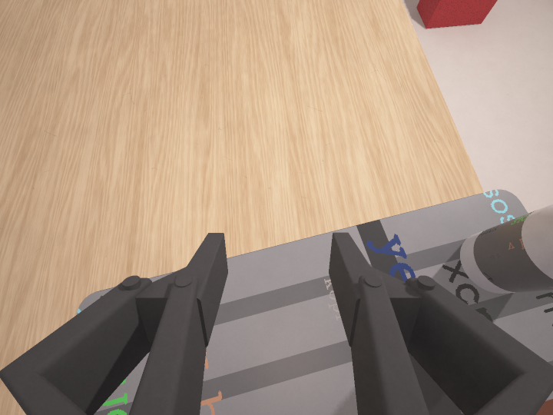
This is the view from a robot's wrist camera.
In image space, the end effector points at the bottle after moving down.
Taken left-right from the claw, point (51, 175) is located 0.201 m to the left.
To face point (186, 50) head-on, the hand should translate 0.101 m to the left and 0.098 m up.
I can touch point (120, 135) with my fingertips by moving 0.148 m to the left, 0.021 m up and 0.159 m forward.
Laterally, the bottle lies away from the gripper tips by 0.136 m to the right.
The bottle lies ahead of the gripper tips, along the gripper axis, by 0.036 m.
